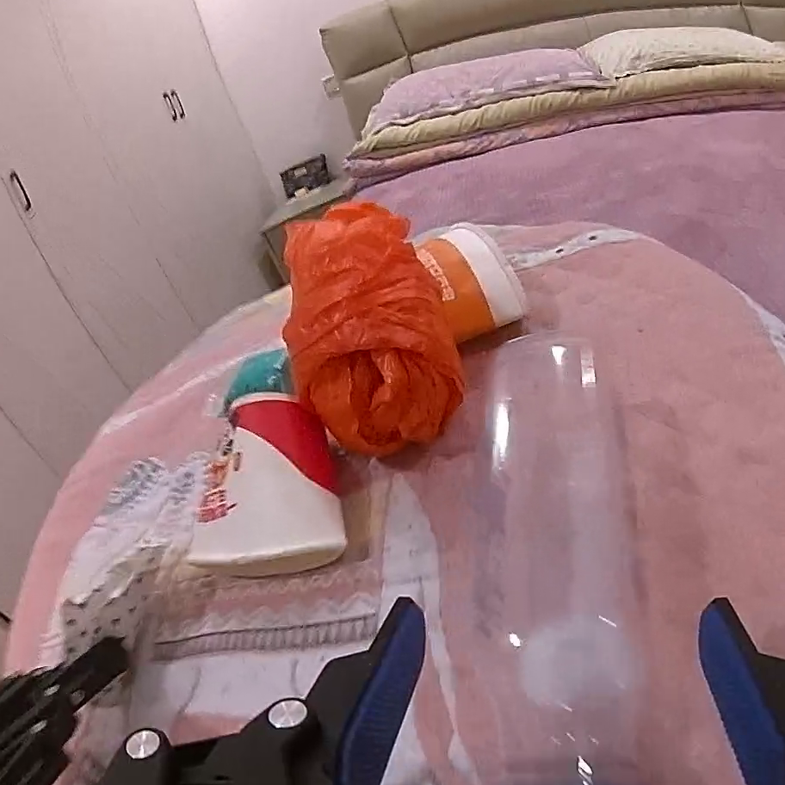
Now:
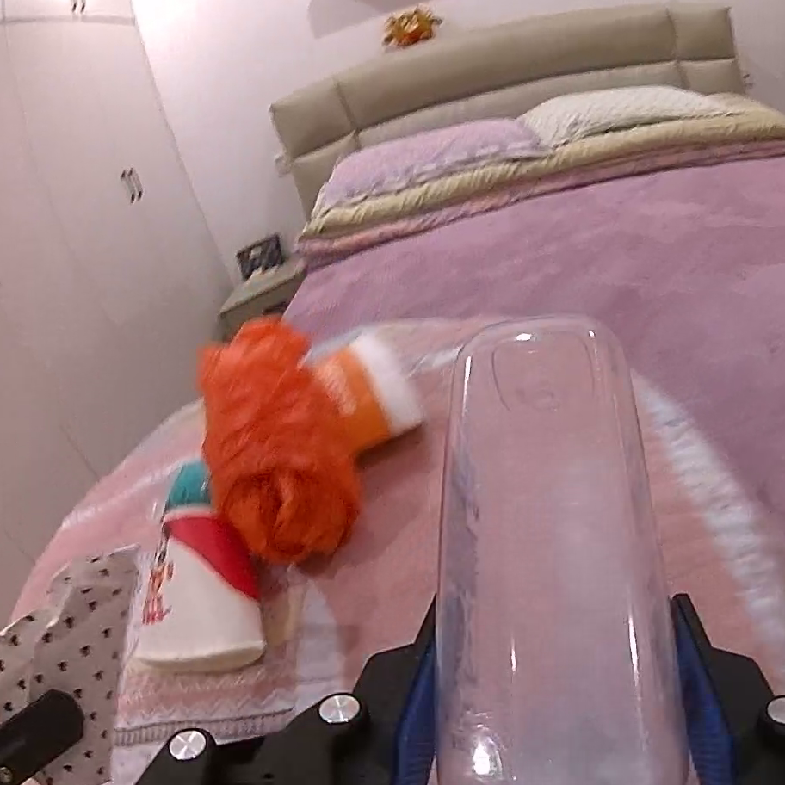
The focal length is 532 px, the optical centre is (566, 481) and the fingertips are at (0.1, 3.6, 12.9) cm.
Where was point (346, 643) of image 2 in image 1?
[441, 542]
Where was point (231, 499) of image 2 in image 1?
[318, 380]
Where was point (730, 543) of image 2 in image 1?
out of view
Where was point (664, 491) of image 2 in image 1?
out of view
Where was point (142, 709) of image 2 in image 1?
[190, 619]
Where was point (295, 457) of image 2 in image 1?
[400, 334]
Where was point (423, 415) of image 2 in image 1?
[524, 309]
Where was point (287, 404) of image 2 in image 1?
[390, 281]
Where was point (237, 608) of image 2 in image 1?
[313, 503]
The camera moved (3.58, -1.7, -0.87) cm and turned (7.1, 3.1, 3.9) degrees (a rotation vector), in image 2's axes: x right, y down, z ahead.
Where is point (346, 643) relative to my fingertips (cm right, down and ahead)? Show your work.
Match in image 1: (441, 542)
Lens distortion: too large to triangulate
Estimated depth: about 20.3 cm
Right of the camera: about -9.3 cm
Down from the camera: about 6.8 cm
Offset = (right, down, depth) - fingertips = (-9.3, 6.8, 20.3) - (0.1, 3.6, 12.9) = (-9.4, 3.2, 7.4) cm
Between the fingers? no
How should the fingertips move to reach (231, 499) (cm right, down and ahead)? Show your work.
Match in image 1: (318, 380)
Lens distortion: too large to triangulate
Estimated depth: about 20.5 cm
Right of the camera: about -15.1 cm
Down from the camera: about 0.8 cm
Offset = (right, down, depth) - fingertips = (-15.1, 0.8, 20.5) - (0.1, 3.6, 12.9) = (-15.2, -2.8, 7.6) cm
Between the fingers? no
